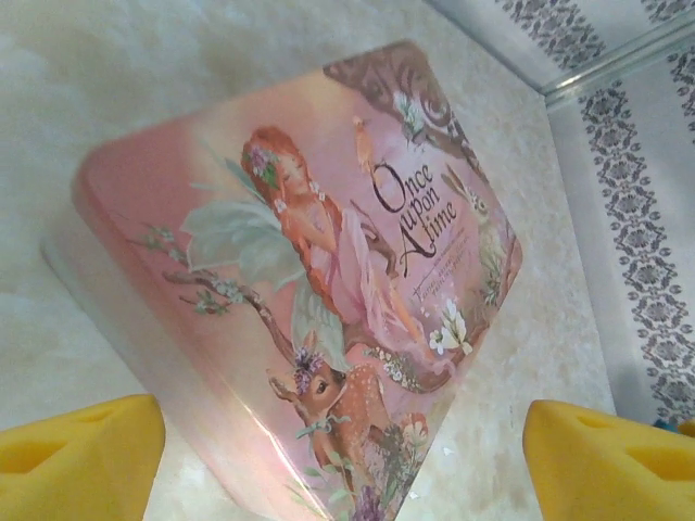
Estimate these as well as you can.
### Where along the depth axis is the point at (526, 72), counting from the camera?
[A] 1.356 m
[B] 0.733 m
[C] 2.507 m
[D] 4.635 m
B

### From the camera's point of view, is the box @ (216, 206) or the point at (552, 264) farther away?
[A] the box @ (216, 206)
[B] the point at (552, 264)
B

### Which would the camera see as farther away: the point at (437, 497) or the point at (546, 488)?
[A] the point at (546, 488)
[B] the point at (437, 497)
B

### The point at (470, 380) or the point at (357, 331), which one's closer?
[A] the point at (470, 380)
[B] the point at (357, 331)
B

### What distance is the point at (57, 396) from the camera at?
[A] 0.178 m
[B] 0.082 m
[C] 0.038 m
A

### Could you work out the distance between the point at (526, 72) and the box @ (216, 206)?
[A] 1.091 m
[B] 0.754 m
B

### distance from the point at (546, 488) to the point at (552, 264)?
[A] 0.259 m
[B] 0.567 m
B

